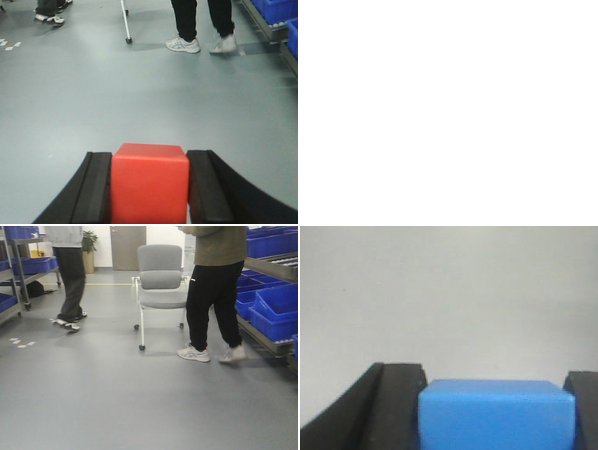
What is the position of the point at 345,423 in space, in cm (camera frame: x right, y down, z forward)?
(-2.1, 1.7, 9.3)

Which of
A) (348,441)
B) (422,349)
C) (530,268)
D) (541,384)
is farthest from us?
(530,268)

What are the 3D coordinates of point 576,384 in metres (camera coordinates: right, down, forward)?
(0.031, 0.011, 0.108)

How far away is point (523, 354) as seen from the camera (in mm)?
1348

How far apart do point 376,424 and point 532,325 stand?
1.35m

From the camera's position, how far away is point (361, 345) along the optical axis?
52.36 inches

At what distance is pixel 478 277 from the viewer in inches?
60.02

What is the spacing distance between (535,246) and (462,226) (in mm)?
290

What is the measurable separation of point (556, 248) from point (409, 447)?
1.63 metres

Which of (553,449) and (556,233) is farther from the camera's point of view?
(556,233)

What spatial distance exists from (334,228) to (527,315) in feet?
2.54

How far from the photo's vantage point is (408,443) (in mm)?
94

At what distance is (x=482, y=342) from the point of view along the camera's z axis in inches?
53.79

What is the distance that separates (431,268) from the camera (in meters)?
1.54

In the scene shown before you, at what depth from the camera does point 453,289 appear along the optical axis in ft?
4.87

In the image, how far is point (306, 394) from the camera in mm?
1220

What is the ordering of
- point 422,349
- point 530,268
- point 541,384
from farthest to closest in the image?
1. point 530,268
2. point 422,349
3. point 541,384

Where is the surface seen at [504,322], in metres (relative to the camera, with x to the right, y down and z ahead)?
(0.176, -0.049, 1.415)

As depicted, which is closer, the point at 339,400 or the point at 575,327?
the point at 339,400

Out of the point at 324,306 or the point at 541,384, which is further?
the point at 324,306

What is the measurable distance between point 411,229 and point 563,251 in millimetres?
573

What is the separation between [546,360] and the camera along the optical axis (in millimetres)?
1338

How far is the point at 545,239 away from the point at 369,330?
75.8 centimetres
